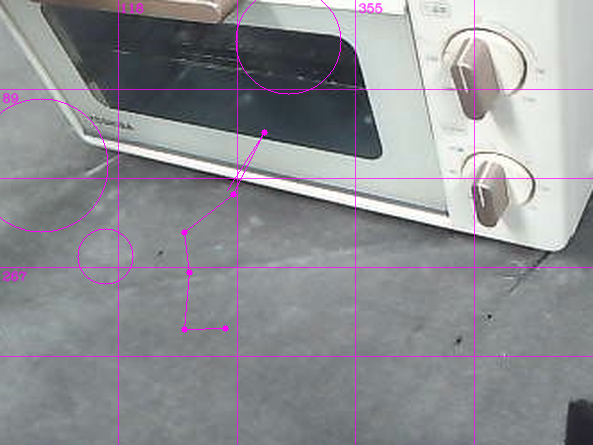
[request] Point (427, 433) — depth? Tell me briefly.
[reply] Approximately 0.414 m.
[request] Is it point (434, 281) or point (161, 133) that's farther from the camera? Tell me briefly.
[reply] It would be point (161, 133).
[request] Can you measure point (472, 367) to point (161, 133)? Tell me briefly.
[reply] Around 0.259 m.
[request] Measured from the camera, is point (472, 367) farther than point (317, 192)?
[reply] no
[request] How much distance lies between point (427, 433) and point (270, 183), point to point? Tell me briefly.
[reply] Just about 0.196 m.
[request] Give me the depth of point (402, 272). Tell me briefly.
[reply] 0.482 m, roughly.
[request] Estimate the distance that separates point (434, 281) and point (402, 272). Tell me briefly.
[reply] Estimated: 0.020 m.
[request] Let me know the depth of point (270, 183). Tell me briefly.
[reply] About 0.529 m from the camera.
